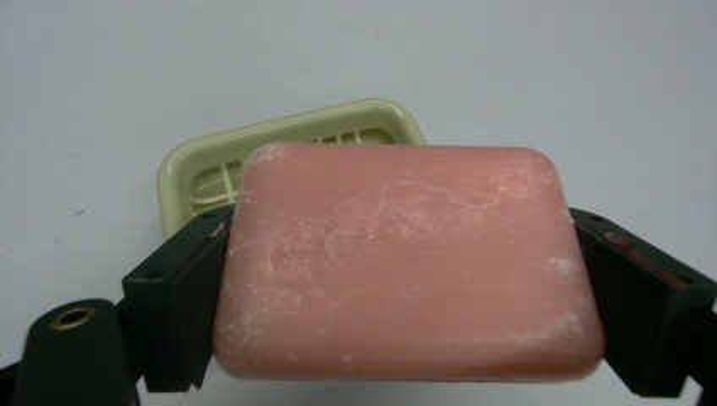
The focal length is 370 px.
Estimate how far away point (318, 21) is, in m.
0.257
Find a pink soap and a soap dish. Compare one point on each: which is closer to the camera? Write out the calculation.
Pink soap: at (406, 274), depth ≈ 6.9 cm
Soap dish: at (200, 168), depth ≈ 17.2 cm
Compare the depths: 6.9 < 17.2
Closer: pink soap
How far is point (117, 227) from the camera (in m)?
0.181
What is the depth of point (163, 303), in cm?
6.3
